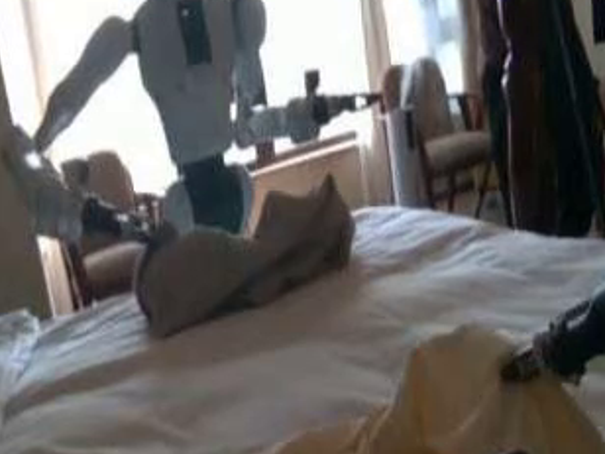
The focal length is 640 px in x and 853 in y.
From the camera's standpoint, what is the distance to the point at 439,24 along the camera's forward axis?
498.6 centimetres

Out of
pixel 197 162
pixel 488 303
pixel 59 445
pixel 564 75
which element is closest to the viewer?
pixel 59 445

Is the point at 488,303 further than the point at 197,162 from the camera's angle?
No

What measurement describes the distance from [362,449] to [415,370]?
8.4 centimetres

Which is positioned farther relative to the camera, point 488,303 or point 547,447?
point 488,303

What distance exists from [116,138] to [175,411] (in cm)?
366.9

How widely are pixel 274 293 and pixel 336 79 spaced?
3.670 meters

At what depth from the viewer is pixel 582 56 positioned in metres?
3.092

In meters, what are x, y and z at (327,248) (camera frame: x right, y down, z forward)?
(0.048, 0.036, 1.382)

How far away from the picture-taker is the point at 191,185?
1879 mm

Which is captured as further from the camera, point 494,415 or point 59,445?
point 59,445

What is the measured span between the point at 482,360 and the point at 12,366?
0.885 metres

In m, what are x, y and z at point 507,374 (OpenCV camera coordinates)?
(0.185, 0.102, 0.604)

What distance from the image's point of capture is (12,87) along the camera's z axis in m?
3.407

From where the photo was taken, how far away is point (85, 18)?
13.782 ft

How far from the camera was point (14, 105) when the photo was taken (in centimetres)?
331.3

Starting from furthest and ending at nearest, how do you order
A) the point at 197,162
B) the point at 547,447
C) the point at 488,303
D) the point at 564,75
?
the point at 564,75, the point at 197,162, the point at 488,303, the point at 547,447

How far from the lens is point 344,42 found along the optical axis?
16.342ft

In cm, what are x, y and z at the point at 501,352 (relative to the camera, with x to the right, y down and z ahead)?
(18.4, 9.0, 62.1)

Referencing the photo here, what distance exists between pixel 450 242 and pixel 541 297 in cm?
37.5

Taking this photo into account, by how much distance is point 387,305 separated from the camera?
1049 millimetres

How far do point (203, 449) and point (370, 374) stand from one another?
0.236m

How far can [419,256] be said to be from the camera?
1314 millimetres
